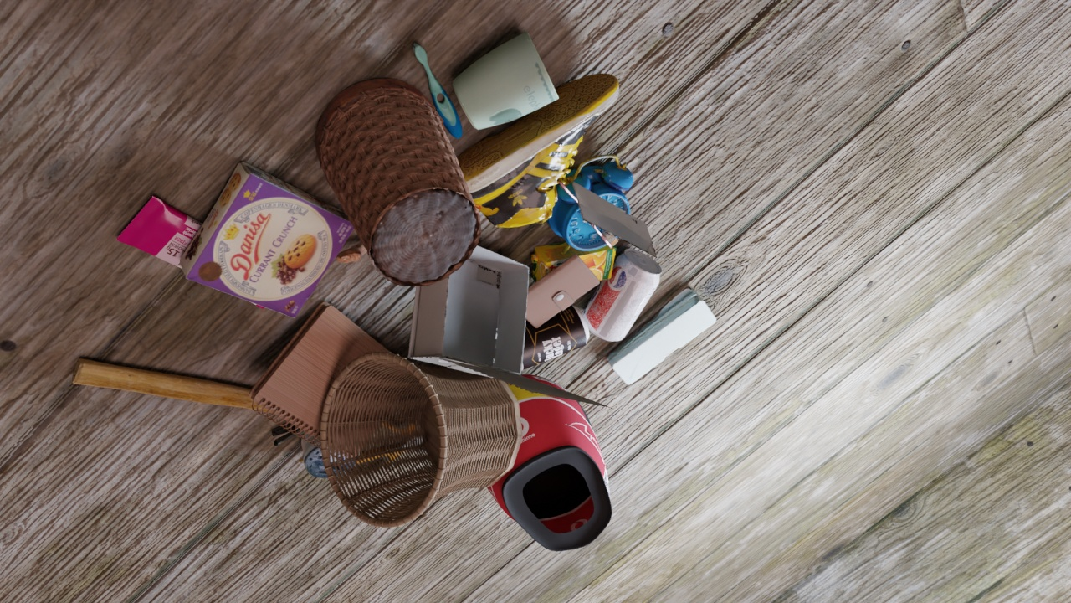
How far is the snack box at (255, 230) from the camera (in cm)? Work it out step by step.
Edges: (299, 191), (234, 297)
Actual size across the line of sight ≈ 14.7 cm
Size in pixels = √((299 - 234)² + (297 - 191)²) = 124 px
Focal length ≈ 770 px
Distance = focal length · actual size / size in pixels = 770 · 14.7 / 124 = 91.3 cm
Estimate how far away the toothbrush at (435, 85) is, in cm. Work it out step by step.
Edges: (413, 46), (461, 137)
Actual size across the line of sight ≈ 12.0 cm
Size in pixels = √((461 - 413)² + (137 - 46)²) = 103 px
Distance = focal length · actual size / size in pixels = 770 · 12.0 / 103 = 89.7 cm
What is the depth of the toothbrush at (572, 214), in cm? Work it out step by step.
Edges: (591, 174), (591, 252)
Actual size across the line of sight ≈ 10.3 cm
Size in pixels = 252 - 174 = 78 px
Distance = focal length · actual size / size in pixels = 770 · 10.3 / 78 = 101.7 cm
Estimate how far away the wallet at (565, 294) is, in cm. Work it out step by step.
Edges: (525, 319), (593, 272)
Actual size across the line of sight ≈ 12.2 cm
Size in pixels = √((593 - 525)² + (319 - 272)²) = 83 px
Distance = focal length · actual size / size in pixels = 770 · 12.2 / 83 = 113.2 cm
